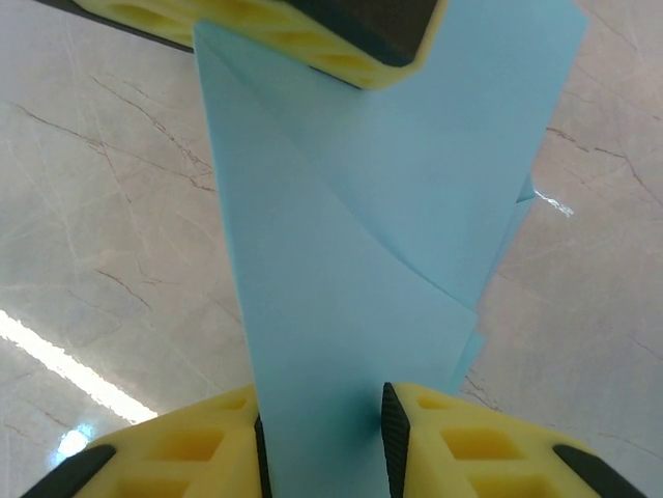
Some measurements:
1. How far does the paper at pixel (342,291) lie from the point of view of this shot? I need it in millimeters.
113 mm
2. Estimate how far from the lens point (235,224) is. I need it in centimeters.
11.3 cm
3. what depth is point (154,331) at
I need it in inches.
4.3 in
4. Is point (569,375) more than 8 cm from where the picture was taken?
yes
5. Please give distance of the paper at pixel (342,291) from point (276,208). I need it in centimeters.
3.0 cm
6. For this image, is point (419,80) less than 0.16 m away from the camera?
yes
